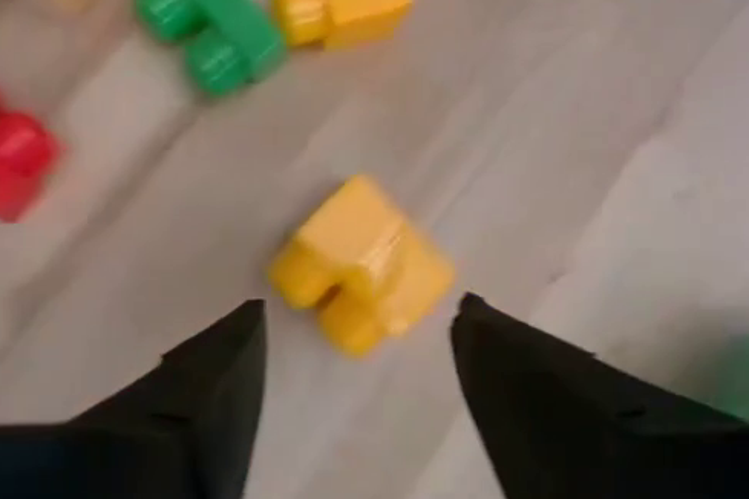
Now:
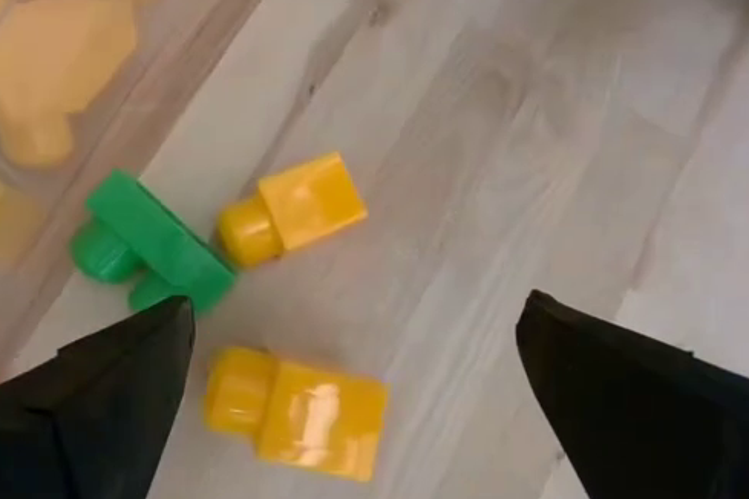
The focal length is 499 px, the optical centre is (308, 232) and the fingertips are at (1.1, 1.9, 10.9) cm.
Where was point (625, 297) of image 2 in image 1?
[644, 145]
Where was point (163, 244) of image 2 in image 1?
out of view
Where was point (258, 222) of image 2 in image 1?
[312, 1]
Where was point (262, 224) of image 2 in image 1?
[316, 2]
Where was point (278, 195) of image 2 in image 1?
out of view
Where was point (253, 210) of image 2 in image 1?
out of view
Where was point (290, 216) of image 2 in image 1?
out of view
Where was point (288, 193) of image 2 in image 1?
out of view
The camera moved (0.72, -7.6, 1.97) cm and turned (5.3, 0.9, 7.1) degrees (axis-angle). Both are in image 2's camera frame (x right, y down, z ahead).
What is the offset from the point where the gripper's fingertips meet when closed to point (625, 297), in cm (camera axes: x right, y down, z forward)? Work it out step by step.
In image 1: (644, 145)
Lens distortion: small
With the camera's turn undone = (644, 145) rotated by (-5.3, -0.9, -7.1) degrees = (618, 153)
Shift in y = 153 - 297 = -144 px
Pixels from centre = 153 - 232 = -79 px
Depth = (focal length * move down - pixels from centre * move ahead) / shift = (499 * (-7.6) - (-79) * 1.97) / (-144) = (-3792.4 - (-155.63)) / (-144) = -3636.77 / (-144) = 25.3 cm
Right of the camera ≈ 16.3 cm
Down from the camera ≈ 3.4 cm
Offset = (right, down, depth) - fingertips = (16.3, 3.4, 25.3) - (1.1, 1.9, 10.9) = (15.2, 1.5, 14.4) cm
Is that point where the fingertips would close? no
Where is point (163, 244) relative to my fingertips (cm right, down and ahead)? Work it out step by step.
In image 1: out of view, so can't triangulate
Depth by eye ≈ 19.0 cm
Right of the camera = (x - centre x) * depth / focal length = (163 - 308) * 19.0 / 499 = -5.5 cm
Down from the camera = (y - centre y) * depth / focal length = (244 - 232) * 19.0 / 499 = 0.5 cm
Offset = (right, down, depth) - fingertips = (-5.5, 0.5, 19.0) - (1.1, 1.9, 10.9) = (-6.6, -1.4, 8.1) cm
Is that point where the fingertips would close? no
